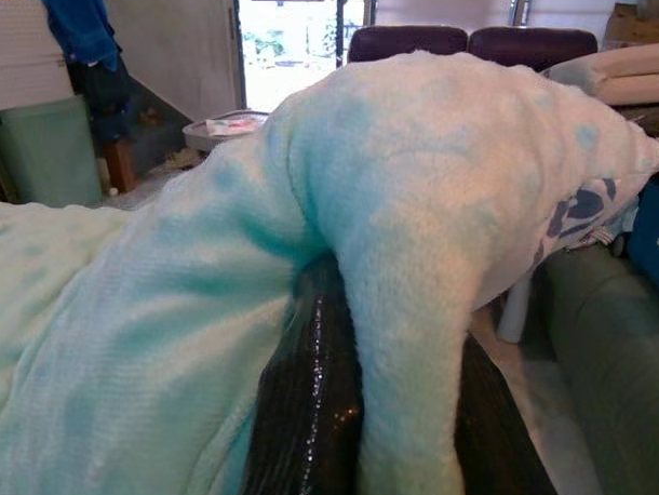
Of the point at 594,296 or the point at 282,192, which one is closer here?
the point at 282,192

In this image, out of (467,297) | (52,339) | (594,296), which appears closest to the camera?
(467,297)

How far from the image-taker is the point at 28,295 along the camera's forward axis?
0.149m

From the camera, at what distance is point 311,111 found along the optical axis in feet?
0.342

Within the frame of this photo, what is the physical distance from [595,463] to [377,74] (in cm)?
109.2

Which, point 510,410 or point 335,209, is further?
point 335,209

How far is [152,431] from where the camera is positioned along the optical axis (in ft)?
0.259

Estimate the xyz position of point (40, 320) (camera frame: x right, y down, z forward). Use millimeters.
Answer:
(-91, 23, 137)

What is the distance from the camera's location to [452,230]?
2.57 inches

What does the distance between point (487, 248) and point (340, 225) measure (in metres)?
0.026

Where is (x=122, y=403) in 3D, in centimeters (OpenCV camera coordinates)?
(-3.8, 2.9, 8.1)

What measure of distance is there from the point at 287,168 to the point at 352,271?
4.2 centimetres

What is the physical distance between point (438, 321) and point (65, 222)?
0.640 ft

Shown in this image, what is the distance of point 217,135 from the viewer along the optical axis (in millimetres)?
1427

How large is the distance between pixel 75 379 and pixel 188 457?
1.18 inches

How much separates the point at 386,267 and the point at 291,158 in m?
0.048

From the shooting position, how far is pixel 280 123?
109mm

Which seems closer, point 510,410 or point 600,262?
point 510,410

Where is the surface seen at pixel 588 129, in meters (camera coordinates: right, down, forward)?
(0.076, -0.035, 0.128)

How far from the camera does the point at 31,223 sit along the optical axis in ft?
0.647

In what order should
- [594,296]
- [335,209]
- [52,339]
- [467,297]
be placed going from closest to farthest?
[467,297], [335,209], [52,339], [594,296]

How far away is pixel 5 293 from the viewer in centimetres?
15.1

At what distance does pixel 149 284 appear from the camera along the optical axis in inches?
3.79
